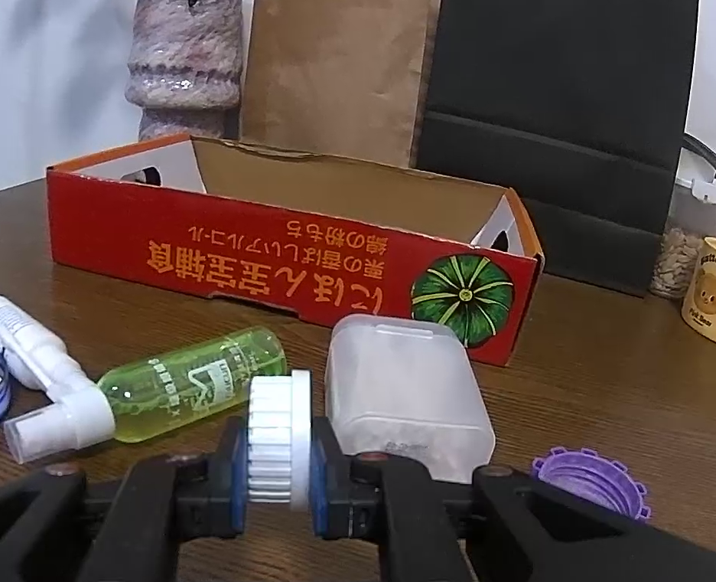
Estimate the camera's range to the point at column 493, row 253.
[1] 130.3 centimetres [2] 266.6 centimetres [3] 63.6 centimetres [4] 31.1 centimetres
[4] 31.1 centimetres
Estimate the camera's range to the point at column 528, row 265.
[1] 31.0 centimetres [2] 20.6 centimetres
[1] 31.0 centimetres
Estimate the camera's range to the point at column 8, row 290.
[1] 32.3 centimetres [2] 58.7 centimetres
[1] 32.3 centimetres
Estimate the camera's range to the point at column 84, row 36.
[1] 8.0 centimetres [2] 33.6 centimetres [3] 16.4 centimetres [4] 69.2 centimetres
[4] 69.2 centimetres
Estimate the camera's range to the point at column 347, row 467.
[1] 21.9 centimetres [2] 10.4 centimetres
[2] 10.4 centimetres
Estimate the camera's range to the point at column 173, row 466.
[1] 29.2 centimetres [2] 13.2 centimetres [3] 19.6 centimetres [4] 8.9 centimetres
[4] 8.9 centimetres
